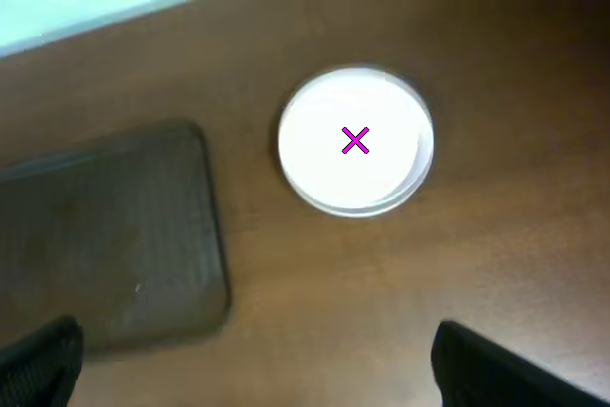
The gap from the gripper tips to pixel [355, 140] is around 42.0 cm.
